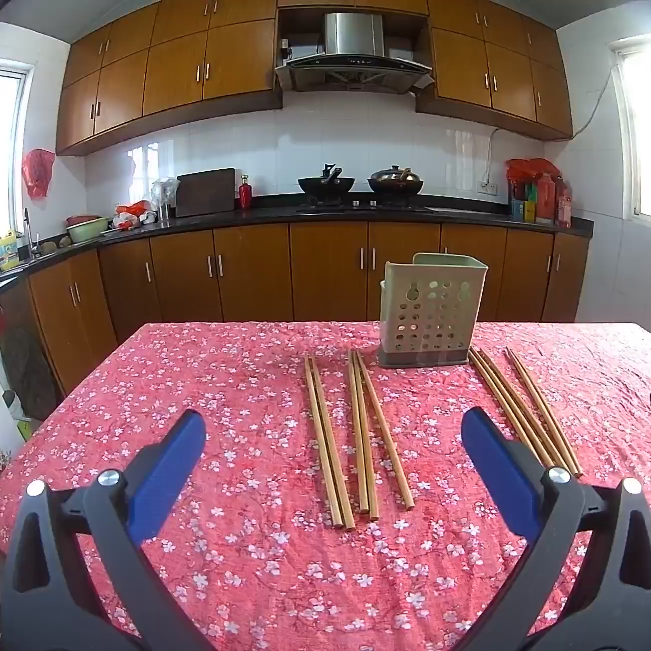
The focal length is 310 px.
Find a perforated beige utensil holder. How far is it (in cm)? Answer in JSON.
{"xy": [429, 297], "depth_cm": 37.1}
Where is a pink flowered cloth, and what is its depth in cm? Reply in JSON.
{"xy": [249, 555], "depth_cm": 17.2}
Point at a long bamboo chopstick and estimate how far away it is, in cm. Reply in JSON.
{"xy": [374, 398], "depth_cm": 34.3}
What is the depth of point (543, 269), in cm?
156.3
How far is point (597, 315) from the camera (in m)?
1.488
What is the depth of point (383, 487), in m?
0.235
